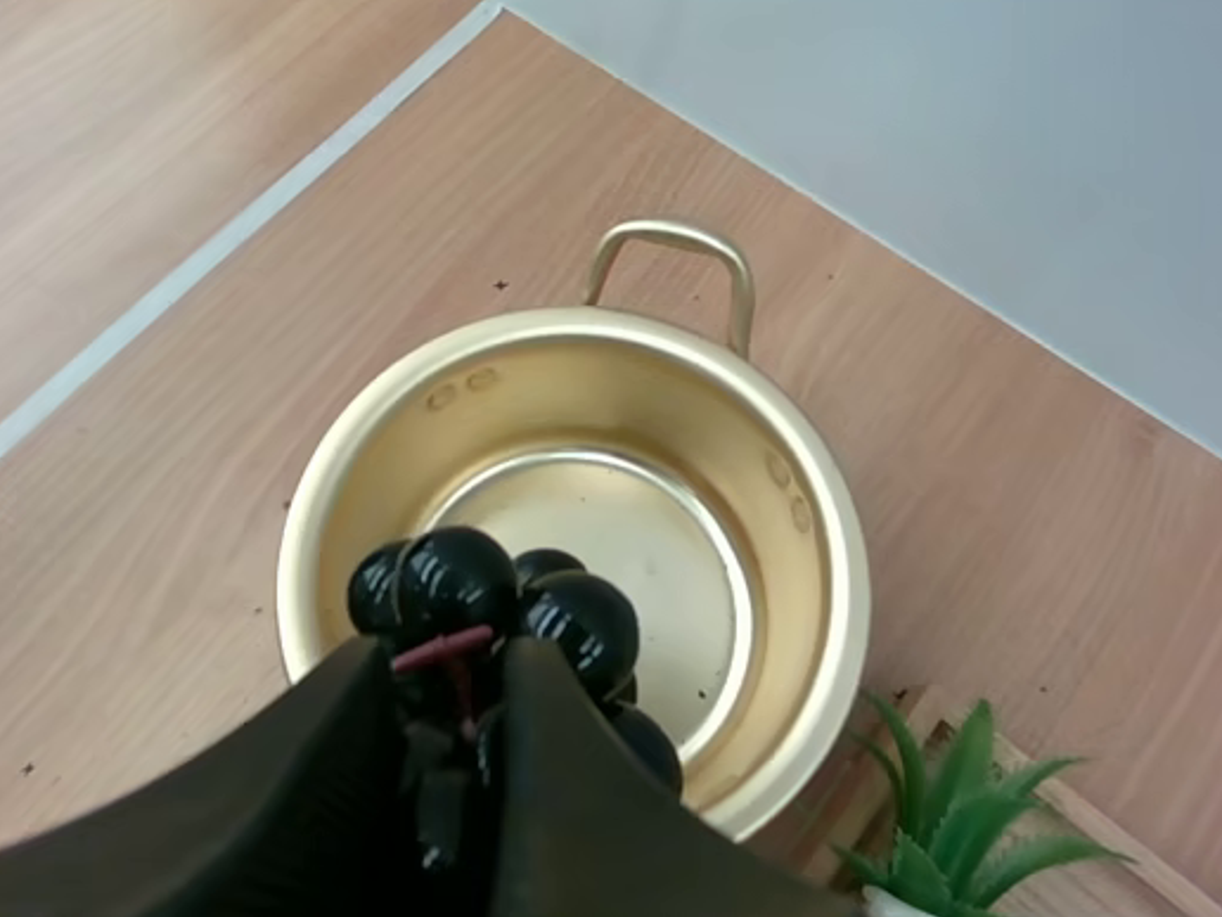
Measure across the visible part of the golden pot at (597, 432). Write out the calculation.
True size ≈ 15.7 cm
Edge pixels: (353, 402), (867, 588)
Size in the image = sqrt((867 - 353)^2 + (588 - 402)^2) = 547 px
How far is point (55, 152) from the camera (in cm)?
40.7
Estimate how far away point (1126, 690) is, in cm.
30.8
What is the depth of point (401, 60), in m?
0.424
